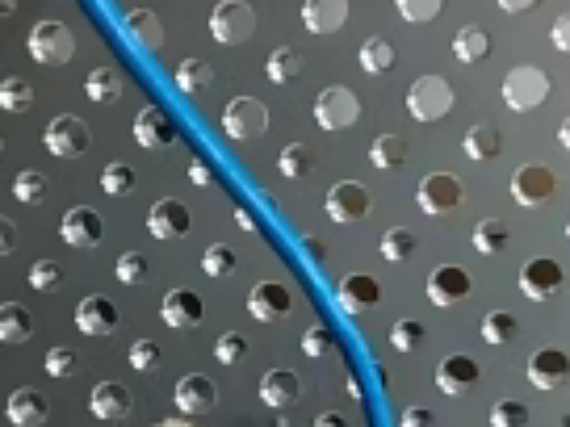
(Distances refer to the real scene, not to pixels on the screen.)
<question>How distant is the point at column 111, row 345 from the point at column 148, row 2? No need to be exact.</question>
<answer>3 inches</answer>
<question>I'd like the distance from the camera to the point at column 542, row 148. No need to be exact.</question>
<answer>10 inches</answer>
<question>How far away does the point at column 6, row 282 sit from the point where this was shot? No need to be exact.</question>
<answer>12 inches</answer>
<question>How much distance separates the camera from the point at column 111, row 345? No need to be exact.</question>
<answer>11 inches</answer>
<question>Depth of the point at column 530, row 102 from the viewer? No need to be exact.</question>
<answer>10 inches</answer>
